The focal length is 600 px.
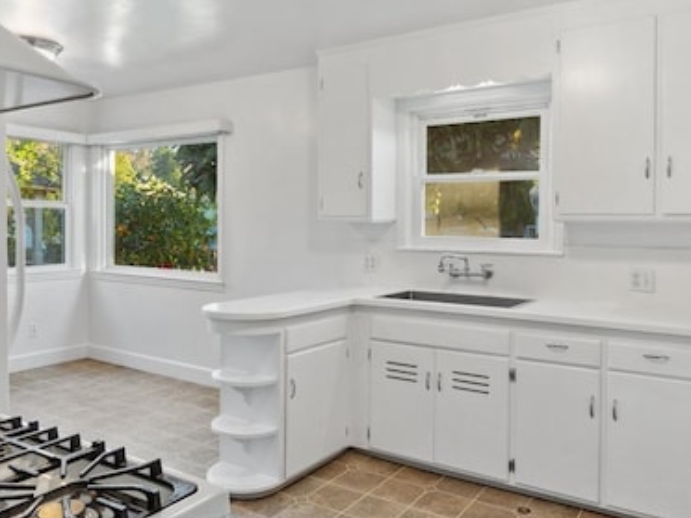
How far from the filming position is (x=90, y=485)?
3.51 feet

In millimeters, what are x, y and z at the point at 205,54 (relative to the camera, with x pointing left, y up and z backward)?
(940, 1374, -3904)

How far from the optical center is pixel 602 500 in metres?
2.70

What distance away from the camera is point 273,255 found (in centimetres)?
445

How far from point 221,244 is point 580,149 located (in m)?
2.83

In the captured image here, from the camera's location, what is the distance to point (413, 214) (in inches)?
152

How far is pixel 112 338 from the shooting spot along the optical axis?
545 centimetres

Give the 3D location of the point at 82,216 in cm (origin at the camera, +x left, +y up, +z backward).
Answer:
(247, 41, -558)

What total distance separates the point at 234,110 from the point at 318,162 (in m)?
1.14

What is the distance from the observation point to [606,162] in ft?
9.39

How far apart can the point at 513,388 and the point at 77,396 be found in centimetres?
324

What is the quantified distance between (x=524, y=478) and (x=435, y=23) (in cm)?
240

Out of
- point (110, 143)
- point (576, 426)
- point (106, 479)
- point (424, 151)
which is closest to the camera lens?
point (106, 479)

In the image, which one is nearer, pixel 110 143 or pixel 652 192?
pixel 652 192

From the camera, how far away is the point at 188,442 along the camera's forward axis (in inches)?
142

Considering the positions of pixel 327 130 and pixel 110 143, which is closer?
pixel 327 130

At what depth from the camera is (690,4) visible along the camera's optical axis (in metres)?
2.60

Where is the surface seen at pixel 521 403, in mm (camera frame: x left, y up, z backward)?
(-827, -674, -2862)

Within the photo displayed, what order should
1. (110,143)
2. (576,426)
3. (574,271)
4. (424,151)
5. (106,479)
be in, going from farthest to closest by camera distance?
(110,143)
(424,151)
(574,271)
(576,426)
(106,479)

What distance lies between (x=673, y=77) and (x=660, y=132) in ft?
0.83

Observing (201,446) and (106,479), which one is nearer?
(106,479)

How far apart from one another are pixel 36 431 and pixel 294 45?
9.57 feet

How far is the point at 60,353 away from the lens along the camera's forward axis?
5.42 m
